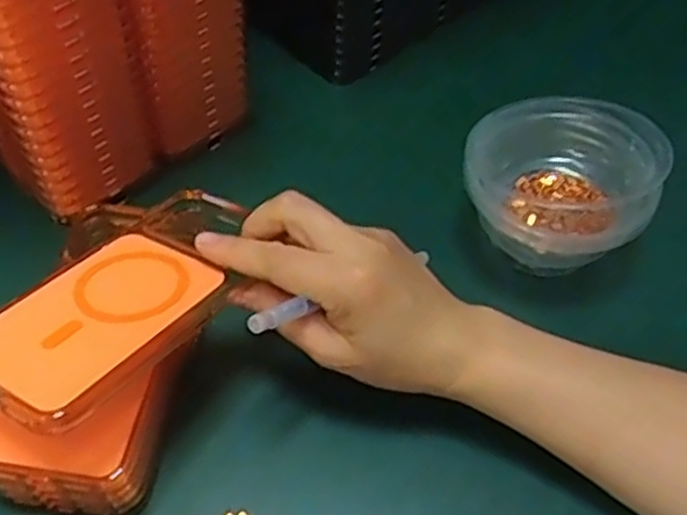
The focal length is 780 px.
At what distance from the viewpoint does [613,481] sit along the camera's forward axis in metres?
0.392

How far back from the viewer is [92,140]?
1.530 feet

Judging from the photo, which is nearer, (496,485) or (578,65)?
(496,485)

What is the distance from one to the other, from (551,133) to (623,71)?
0.457 ft

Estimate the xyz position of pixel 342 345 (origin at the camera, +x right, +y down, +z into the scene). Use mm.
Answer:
(0, 43, 380)

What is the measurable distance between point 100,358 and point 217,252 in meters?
0.074

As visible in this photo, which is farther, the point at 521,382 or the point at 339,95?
the point at 339,95

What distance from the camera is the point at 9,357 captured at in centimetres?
33.9

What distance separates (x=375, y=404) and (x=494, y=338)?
83 millimetres

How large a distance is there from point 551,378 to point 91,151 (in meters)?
0.296

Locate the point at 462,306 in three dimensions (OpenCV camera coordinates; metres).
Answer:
(0.063, 0.026, 0.413)

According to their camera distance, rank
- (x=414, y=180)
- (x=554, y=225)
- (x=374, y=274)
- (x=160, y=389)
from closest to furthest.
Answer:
(x=374, y=274), (x=160, y=389), (x=554, y=225), (x=414, y=180)

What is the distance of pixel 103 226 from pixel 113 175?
53 mm

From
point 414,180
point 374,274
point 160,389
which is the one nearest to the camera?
point 374,274

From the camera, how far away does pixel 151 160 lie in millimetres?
531

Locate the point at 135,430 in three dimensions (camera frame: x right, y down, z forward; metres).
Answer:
(-0.103, 0.086, 0.385)

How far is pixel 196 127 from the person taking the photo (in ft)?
1.728

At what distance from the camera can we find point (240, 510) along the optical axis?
395 mm

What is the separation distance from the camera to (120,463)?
0.370 meters

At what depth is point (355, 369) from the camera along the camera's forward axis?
38.7cm

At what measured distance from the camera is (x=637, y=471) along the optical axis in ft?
1.257

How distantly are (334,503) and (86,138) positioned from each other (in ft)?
0.832

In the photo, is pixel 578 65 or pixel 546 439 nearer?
pixel 546 439
